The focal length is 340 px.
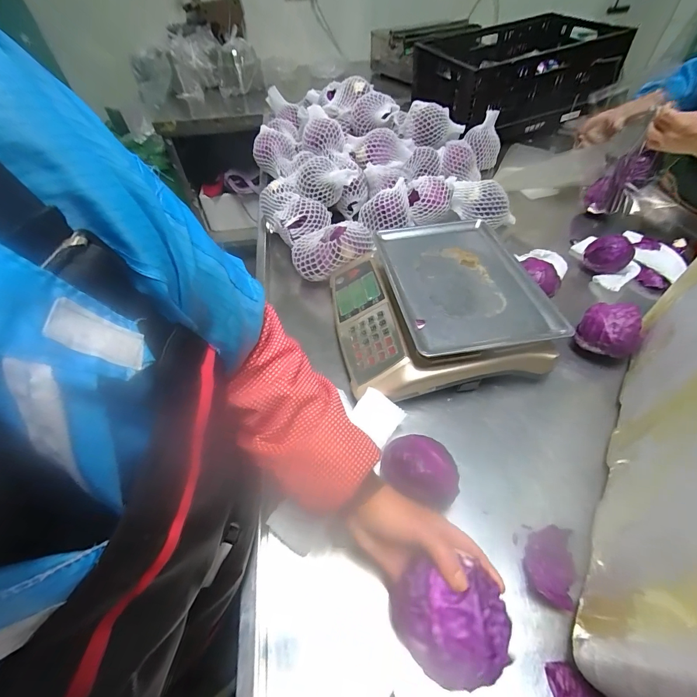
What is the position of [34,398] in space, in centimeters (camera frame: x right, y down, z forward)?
(-13.0, 2.1, 14.0)

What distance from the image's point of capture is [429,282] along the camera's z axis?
0.60 m

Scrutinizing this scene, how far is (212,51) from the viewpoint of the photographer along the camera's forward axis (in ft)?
4.88

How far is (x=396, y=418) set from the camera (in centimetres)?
51.7

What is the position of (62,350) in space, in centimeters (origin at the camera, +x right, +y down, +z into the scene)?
(-12.5, 0.1, 14.9)

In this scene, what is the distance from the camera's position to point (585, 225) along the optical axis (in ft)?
2.92

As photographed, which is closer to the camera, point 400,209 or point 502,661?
point 502,661

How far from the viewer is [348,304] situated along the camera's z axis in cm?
70.4

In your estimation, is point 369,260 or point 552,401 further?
point 369,260

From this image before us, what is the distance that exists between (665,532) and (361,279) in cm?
55.4

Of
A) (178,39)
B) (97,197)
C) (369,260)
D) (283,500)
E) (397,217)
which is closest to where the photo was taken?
(97,197)

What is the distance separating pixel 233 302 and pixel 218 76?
1.80 metres

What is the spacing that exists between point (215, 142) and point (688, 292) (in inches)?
69.41

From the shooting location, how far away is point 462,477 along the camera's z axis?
48.7 centimetres

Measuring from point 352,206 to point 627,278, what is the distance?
2.109ft

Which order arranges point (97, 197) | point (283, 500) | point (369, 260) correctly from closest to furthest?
point (97, 197) → point (283, 500) → point (369, 260)

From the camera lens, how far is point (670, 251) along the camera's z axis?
0.69 metres

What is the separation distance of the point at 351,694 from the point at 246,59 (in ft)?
6.66

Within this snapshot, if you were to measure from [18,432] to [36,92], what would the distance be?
14.7 centimetres

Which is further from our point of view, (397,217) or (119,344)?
(397,217)

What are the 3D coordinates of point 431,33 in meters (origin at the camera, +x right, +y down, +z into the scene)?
(0.355, -1.342, 1.447)

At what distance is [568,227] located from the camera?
36.55 inches

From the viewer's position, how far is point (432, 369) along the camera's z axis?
0.52 m
